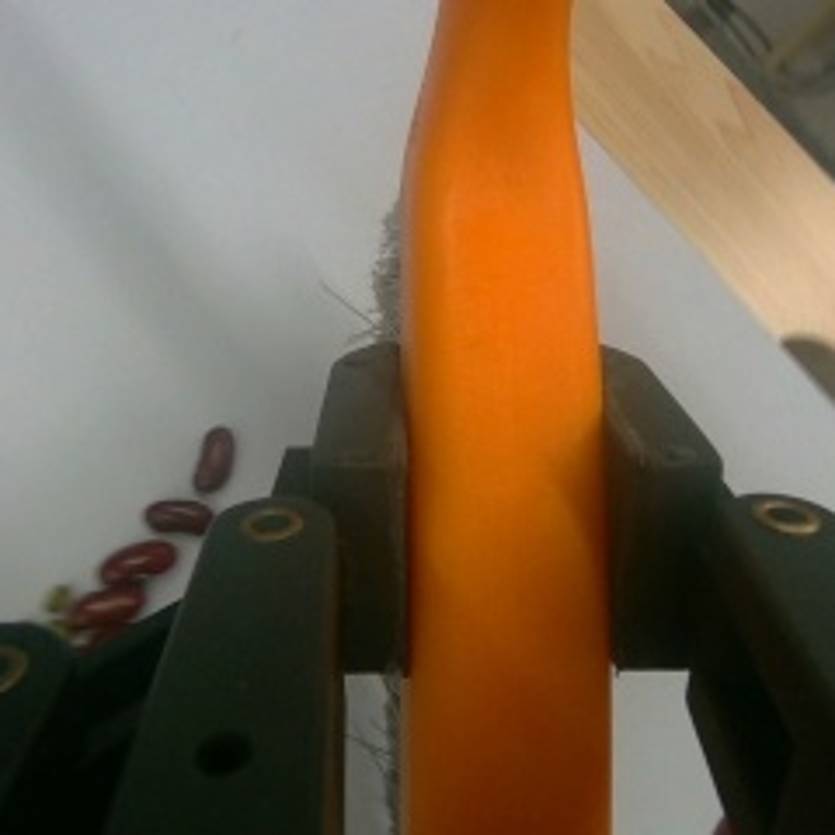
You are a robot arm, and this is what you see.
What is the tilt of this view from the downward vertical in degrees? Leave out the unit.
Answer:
25
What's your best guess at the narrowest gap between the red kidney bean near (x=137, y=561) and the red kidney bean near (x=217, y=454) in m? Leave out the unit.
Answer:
0.013
